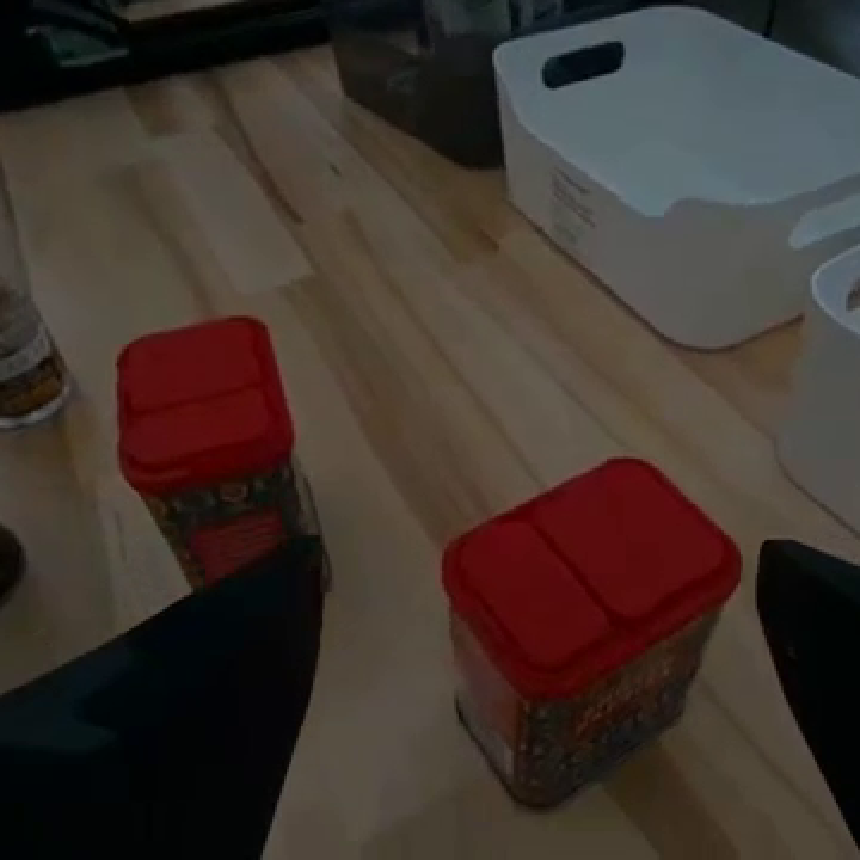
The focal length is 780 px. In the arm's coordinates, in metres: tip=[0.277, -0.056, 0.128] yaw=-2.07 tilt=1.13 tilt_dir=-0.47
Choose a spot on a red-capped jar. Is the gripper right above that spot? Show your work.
Red-capped jar: pixel (591, 627)
Going straight down, the gripper lands: below the picture
Gap right in the picture ≈ 0.011 m
Gap up in the picture ≈ 0.026 m
Picture right, in the arm's axes = (cos(yaw), sin(yaw)) = (cos(-2.07), sin(-2.07)) = (-0.479, -0.878)
Picture up, in the arm's axes = (-sin(yaw), cos(yaw)) = (0.878, -0.479)
Move = gap right × picture right + gap up × picture up = 0.011 × (-0.479, -0.878) + 0.026 × (0.878, -0.479) = (0.018, -0.022) m
New position = tip + move = (0.277, -0.056) + (0.018, -0.022) = (0.295, -0.078) m
Length of the move = √(0.018² + (-0.022)²) = 0.028 m
Lined up (within 0.02 m)? 0.028 ≥ 0.02, so no
